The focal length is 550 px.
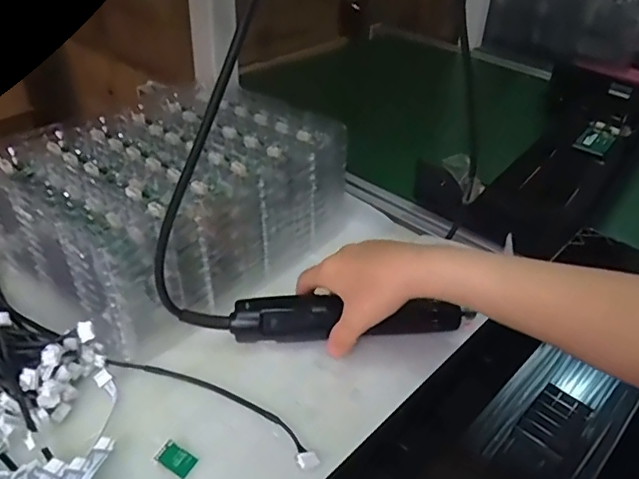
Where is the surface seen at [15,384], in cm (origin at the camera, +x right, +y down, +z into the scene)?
(-21.5, 10.3, 40.3)

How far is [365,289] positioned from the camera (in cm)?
42.4

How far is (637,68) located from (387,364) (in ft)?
3.29

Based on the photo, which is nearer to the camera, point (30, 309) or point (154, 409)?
point (154, 409)

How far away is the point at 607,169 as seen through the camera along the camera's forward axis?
0.82 meters

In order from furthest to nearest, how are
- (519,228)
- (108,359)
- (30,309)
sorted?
(519,228) > (30,309) > (108,359)

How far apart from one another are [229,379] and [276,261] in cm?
14.0

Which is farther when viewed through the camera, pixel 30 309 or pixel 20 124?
pixel 20 124

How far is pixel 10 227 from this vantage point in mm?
482

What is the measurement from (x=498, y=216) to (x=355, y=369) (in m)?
0.25

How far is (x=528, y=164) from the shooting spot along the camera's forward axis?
0.98m

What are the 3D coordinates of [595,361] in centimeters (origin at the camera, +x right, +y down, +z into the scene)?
(18.0, 8.0, 35.4)

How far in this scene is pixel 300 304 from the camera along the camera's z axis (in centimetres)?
47.2

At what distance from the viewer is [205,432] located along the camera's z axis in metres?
0.40

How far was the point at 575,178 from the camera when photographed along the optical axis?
2.879 ft

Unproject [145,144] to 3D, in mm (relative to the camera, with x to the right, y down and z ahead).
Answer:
(-168, -92, 544)

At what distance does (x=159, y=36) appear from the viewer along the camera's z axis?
3.892 ft

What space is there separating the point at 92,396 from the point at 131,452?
0.06 m

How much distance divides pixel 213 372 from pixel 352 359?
114 millimetres

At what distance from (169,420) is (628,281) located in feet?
1.09

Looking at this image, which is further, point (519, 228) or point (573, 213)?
point (573, 213)

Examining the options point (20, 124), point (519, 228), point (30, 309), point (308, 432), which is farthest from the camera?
point (20, 124)

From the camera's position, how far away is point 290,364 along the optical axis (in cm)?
46.0
